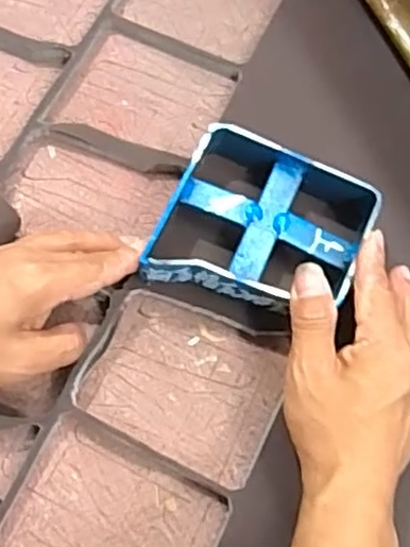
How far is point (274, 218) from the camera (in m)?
0.402
